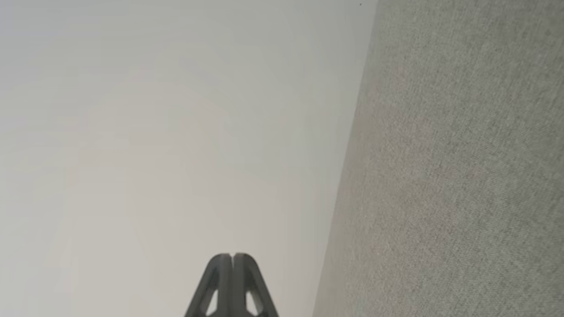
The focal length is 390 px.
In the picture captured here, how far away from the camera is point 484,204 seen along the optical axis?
0.196 m

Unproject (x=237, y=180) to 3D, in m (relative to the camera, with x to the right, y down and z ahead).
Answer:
(-0.077, 0.038, 0.664)

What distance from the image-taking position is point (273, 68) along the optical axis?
23.39 inches

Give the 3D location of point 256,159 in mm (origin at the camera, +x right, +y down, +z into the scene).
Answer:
(-42, 2, 652)

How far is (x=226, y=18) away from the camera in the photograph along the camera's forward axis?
1.828 feet

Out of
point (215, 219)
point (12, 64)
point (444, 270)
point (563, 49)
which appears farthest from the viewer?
point (215, 219)

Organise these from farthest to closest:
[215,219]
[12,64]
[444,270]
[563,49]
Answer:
1. [215,219]
2. [12,64]
3. [444,270]
4. [563,49]

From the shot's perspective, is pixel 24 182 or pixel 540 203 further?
pixel 24 182

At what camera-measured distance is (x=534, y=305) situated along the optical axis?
0.165 metres

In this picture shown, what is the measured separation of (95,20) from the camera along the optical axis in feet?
1.742

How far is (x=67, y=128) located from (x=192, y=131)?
20.0cm

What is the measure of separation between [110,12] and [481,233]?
529mm

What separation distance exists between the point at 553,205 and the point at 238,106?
19.45 inches

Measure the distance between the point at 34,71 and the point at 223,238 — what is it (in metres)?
0.416

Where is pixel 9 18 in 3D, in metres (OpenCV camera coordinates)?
(-0.378, -0.198, 0.509)

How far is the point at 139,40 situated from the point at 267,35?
18.4cm

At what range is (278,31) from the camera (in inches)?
22.59

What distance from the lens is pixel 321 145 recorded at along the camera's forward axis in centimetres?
65.3

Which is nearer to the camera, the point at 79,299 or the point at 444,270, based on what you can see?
the point at 444,270

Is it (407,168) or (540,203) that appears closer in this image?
(540,203)

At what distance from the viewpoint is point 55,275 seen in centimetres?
65.8

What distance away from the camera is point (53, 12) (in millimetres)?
517

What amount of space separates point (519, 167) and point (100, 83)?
552mm
